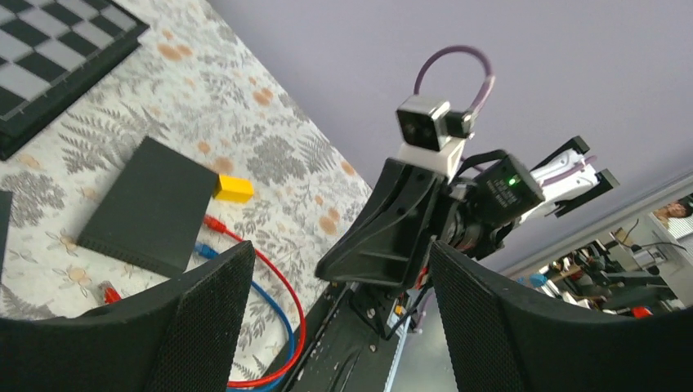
(1) What's the distance from my viewpoint to the surface at [377, 51], in inches?
Solution: 30.7 in.
(2) How much further from the lens than the surface at [577, 331] is the surface at [645, 189], in inches?
Solution: 25.4 in.
(3) Which is the more faraway one, the surface at [149, 69] or the surface at [619, 289]?
Solution: The surface at [619, 289].
(4) Please compute the straight-line distance between the surface at [89, 223] and the surface at [645, 189]. Answer in inches.
Solution: 36.2 in.
(5) the depth at the surface at [89, 223], in inches?
Solution: 12.8 in.
(6) Please determine how far apart the surface at [149, 69] and the surface at [619, 289] are. Answer in inches.
Solution: 59.4 in.
(7) I'd like the distance from the camera to the surface at [369, 291]. Answer in inches.
Solution: 22.6 in.
(8) How far do you reckon the surface at [369, 291] is from the surface at [577, 331], in inches?
Solution: 21.0 in.
